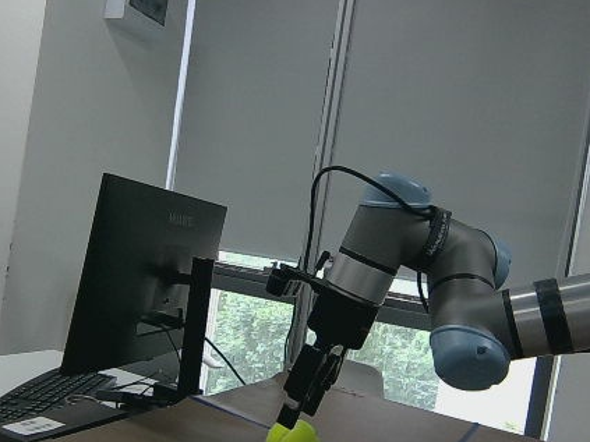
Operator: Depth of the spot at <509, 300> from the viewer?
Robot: about 68.1 cm
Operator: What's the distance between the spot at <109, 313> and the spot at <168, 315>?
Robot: about 19.9 cm
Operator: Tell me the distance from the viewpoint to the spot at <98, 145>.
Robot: about 238.6 cm
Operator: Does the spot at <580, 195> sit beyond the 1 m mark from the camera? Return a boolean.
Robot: true
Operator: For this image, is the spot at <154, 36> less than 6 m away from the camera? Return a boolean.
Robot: true
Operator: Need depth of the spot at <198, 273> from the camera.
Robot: about 115.3 cm
